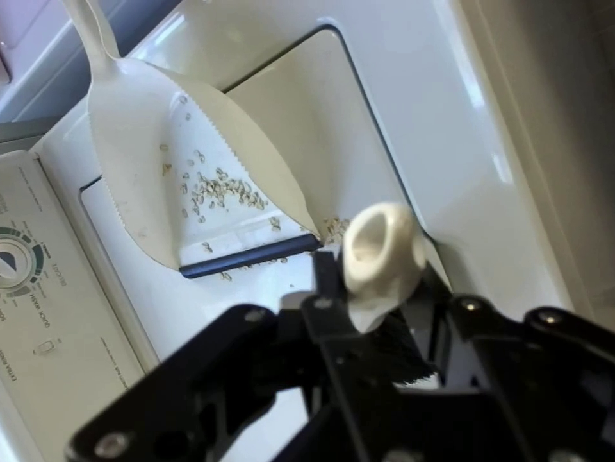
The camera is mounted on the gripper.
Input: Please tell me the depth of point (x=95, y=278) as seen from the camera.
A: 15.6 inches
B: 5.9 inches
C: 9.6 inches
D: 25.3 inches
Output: D
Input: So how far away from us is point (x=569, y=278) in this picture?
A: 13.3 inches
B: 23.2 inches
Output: A
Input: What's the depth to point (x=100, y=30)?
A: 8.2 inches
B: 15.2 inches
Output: B
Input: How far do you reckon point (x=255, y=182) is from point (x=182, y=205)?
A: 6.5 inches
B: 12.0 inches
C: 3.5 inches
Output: A
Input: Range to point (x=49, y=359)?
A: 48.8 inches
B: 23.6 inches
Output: B
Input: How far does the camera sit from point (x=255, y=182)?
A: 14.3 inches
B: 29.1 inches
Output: A
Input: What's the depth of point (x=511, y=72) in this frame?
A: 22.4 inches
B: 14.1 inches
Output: B
